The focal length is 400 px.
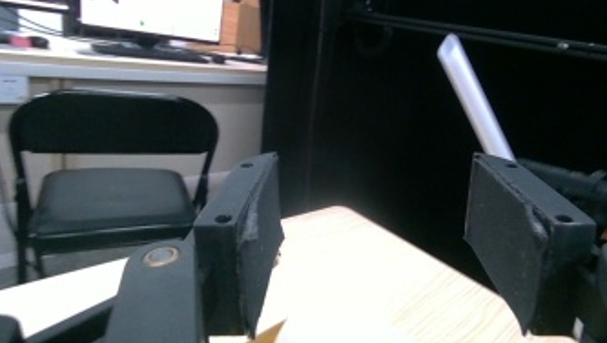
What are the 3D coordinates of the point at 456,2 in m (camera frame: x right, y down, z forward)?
(0.520, -0.574, 1.286)

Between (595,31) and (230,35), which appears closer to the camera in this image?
(595,31)

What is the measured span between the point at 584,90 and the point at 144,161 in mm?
1526

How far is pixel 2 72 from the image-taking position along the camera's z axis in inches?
48.16

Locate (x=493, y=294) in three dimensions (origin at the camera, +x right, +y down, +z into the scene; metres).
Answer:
(0.281, 0.182, 0.569)

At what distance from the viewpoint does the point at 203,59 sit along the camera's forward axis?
186.2 centimetres

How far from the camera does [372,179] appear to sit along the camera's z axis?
1.630m

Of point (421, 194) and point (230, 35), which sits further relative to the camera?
point (230, 35)

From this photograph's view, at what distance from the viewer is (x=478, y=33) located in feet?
3.965

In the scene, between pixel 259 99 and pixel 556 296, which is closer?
pixel 556 296

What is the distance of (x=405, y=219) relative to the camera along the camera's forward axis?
152.3 centimetres

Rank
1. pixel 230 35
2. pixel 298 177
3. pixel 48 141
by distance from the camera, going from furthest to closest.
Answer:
pixel 230 35, pixel 298 177, pixel 48 141

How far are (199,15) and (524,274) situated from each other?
1.985 m

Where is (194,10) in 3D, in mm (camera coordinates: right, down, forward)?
(-495, -735, 1817)

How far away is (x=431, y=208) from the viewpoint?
1.431m

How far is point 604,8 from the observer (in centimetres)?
97.2

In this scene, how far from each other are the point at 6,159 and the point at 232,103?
33.72 inches

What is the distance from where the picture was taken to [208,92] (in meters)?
1.757

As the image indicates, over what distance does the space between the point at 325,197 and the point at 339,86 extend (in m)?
0.517

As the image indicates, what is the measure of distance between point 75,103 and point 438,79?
108.8cm

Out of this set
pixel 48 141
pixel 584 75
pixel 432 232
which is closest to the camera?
pixel 48 141

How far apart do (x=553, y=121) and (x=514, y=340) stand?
864 millimetres

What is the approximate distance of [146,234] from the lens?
42.09 inches
